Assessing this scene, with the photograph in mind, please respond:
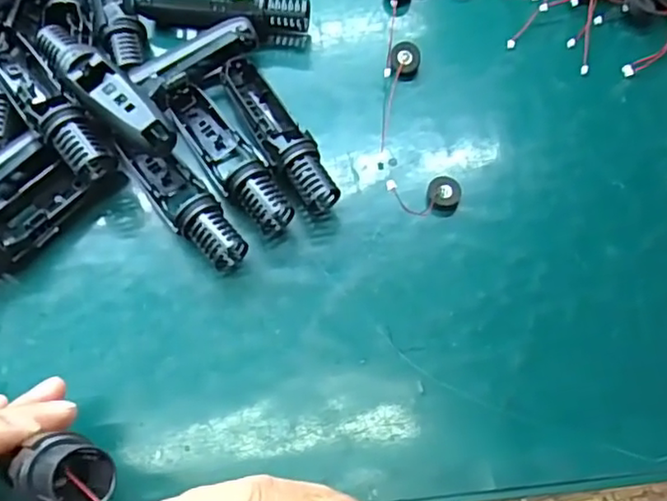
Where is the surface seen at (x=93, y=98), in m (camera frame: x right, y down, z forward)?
(-0.141, -0.089, 0.369)

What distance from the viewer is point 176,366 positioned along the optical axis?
0.357 m

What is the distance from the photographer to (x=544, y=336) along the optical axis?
0.365 metres

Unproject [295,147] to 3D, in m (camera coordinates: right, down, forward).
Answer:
(-0.023, -0.063, 0.384)

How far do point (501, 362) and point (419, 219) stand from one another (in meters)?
0.100

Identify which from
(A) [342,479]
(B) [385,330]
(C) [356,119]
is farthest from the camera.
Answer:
(C) [356,119]

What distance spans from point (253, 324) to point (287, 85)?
174mm

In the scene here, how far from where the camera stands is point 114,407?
0.347 meters

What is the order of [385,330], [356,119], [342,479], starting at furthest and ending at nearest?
[356,119], [385,330], [342,479]

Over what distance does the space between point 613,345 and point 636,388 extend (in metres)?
0.026

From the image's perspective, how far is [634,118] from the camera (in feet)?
1.374

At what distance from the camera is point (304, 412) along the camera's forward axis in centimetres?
34.6

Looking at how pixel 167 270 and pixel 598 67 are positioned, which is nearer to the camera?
pixel 167 270

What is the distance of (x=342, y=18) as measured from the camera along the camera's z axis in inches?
18.06

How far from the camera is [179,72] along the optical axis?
1.338 feet

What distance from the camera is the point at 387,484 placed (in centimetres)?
33.0

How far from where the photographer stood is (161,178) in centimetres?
40.4

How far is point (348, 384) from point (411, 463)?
0.054m

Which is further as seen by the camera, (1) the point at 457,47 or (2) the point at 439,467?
(1) the point at 457,47

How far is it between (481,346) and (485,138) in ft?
0.461

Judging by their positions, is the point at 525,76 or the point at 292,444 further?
the point at 525,76

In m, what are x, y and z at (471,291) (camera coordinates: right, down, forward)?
(0.082, 0.024, 0.375)

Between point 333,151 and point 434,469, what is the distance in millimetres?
205
